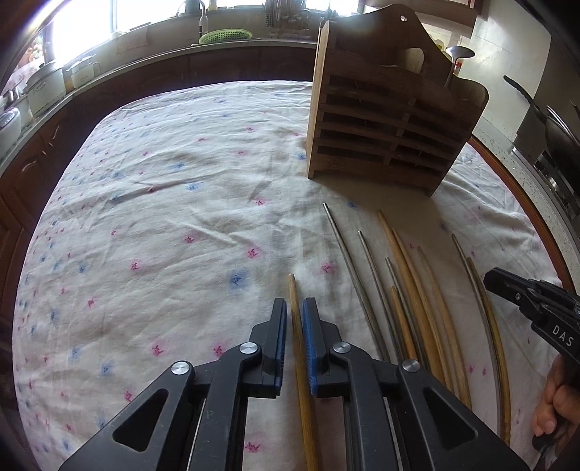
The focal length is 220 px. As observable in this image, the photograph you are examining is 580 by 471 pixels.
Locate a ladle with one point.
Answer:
(459, 54)

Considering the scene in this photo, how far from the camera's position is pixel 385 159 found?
0.569ft

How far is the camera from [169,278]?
0.413ft

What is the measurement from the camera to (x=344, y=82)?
0.118m

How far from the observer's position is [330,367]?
0.067 metres

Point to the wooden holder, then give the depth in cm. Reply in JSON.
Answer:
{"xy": [392, 123], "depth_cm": 14.2}

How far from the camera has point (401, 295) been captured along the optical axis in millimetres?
136

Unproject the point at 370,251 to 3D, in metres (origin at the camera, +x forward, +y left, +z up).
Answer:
(0.155, -0.055, -0.003)

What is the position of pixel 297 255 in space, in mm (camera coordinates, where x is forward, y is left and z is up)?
(146, -3, -5)

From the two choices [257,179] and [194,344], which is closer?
[194,344]

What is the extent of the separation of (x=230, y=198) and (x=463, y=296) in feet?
0.676

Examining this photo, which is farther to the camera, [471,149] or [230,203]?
[471,149]

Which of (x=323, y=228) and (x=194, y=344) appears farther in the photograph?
(x=323, y=228)

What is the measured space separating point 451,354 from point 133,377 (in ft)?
0.672

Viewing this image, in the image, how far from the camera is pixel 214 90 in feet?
1.008

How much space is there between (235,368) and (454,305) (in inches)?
6.35

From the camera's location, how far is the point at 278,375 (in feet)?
0.208

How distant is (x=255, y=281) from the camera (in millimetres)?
133

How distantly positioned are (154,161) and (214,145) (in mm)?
67
